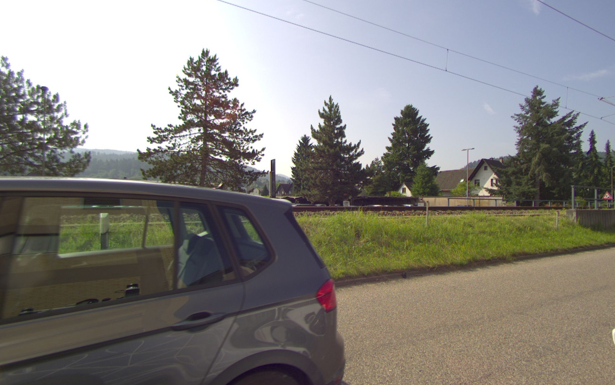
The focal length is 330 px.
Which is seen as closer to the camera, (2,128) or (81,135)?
(2,128)

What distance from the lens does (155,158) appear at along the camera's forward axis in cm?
2323

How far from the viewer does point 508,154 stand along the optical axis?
172 feet

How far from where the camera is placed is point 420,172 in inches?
2507

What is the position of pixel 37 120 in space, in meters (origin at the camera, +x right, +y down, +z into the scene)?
(-16.65, -4.24, 20.48)

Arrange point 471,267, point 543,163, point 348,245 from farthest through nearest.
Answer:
point 543,163
point 471,267
point 348,245

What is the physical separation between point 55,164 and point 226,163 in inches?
422

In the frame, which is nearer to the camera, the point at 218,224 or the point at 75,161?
the point at 218,224

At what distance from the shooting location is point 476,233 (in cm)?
933

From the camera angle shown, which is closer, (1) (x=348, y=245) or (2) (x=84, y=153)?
(1) (x=348, y=245)

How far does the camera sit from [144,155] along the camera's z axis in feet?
72.9

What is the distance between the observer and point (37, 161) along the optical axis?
2165 cm

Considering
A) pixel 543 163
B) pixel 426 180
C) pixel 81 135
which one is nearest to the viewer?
pixel 81 135

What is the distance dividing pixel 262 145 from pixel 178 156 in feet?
21.2

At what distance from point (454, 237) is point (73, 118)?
77.0ft

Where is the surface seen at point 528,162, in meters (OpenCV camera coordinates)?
(31.83, -4.11, 47.98)

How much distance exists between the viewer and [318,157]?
32511 millimetres

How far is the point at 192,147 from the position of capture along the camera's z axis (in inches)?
947

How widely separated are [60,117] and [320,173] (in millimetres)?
19948

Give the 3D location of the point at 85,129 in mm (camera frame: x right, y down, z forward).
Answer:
(-14232, -3878, 21283)

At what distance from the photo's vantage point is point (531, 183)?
5025 centimetres

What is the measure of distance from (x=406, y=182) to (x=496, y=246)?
67.8 meters

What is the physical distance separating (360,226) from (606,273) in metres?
7.83
